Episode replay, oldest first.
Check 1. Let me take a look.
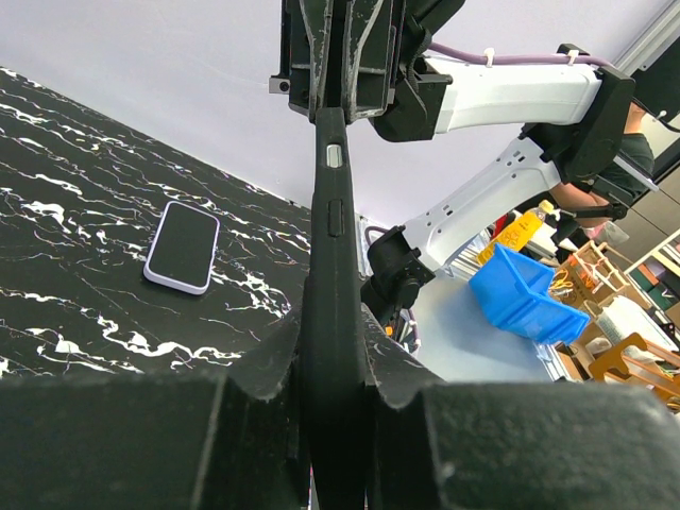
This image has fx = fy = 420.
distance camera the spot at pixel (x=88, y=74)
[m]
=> 0.678 m
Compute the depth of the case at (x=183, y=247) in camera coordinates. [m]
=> 0.528 m
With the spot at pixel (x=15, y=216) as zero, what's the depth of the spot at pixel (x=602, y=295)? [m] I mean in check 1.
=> 2.776 m
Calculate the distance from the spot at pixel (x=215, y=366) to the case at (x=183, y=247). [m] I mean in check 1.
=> 0.169 m
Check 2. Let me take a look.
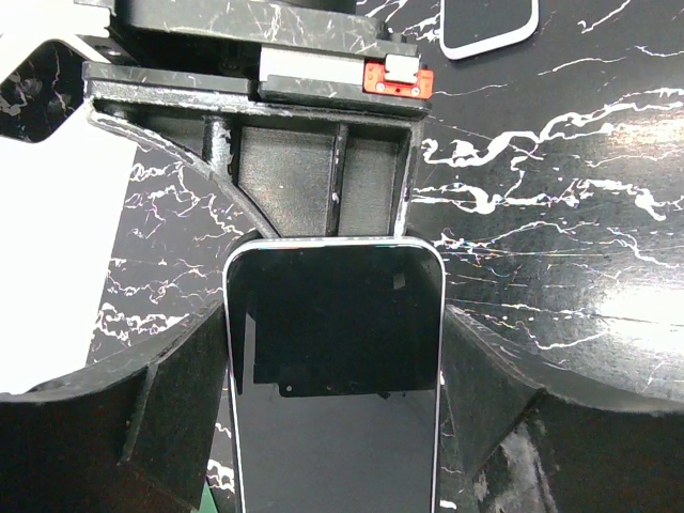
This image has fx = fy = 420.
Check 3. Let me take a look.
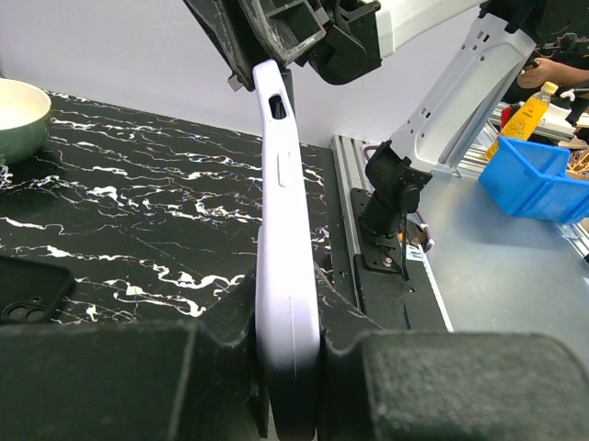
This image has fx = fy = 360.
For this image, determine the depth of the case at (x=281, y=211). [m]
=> 0.093 m
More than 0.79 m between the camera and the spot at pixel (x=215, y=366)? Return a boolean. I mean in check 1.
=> False
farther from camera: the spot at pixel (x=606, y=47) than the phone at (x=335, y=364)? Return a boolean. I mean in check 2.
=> True
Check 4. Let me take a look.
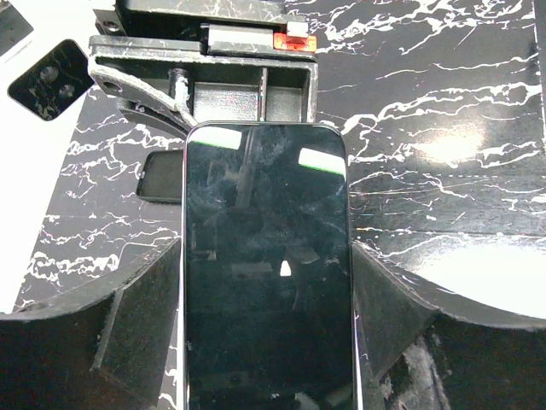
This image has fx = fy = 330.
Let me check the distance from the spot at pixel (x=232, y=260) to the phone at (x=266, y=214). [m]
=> 0.023 m
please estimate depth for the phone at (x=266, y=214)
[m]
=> 0.134 m
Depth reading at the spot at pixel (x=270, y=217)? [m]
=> 0.134 m
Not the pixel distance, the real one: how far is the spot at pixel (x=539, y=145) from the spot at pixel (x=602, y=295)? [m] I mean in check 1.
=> 3.307 m
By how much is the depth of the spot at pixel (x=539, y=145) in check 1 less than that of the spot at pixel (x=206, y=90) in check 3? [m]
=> 0.272 m
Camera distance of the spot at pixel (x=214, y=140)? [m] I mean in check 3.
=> 0.704 m
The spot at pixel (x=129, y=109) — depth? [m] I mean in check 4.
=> 0.174 m
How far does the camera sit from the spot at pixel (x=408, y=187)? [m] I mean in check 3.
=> 0.506 m
